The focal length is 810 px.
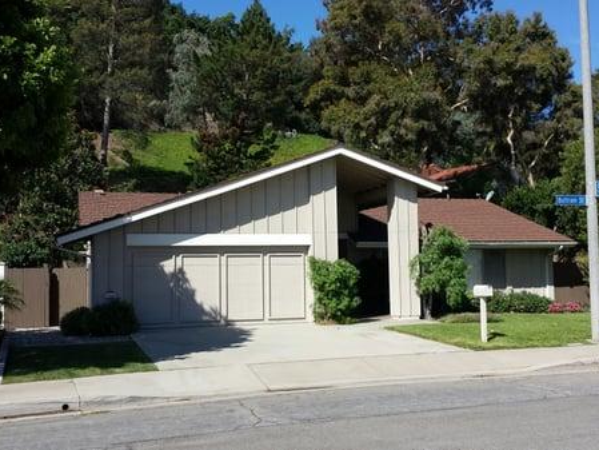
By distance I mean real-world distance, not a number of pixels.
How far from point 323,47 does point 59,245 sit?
28443 millimetres

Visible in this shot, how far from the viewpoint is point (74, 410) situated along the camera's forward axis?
1073 cm

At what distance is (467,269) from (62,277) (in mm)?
11569

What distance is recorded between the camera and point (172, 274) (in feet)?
69.0

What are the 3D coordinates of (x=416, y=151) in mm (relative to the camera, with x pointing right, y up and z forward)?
(6286, 3928, 43091)

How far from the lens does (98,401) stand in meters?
11.0

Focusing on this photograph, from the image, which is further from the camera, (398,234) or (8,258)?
(8,258)

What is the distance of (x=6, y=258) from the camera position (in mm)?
30496

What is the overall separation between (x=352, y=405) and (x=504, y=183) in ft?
129

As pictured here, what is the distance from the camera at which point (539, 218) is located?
3645cm

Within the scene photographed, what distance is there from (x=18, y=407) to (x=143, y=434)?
261 centimetres

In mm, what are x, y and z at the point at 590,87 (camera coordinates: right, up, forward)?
(5987, 2828, 16530)

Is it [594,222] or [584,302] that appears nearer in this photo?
[594,222]

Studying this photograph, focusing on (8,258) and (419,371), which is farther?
(8,258)

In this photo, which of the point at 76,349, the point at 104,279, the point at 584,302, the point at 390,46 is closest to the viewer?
the point at 76,349

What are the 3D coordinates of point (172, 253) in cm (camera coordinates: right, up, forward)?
(-330, -73, 2104)

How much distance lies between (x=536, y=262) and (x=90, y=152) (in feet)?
66.4

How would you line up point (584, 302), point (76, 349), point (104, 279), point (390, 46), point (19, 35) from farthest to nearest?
point (390, 46)
point (584, 302)
point (104, 279)
point (76, 349)
point (19, 35)

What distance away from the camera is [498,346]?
1576 centimetres

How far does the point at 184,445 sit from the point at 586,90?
12.0m

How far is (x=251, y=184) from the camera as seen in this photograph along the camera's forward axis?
70.9 ft

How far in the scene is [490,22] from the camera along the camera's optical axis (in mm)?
43765

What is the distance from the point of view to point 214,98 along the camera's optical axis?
169ft
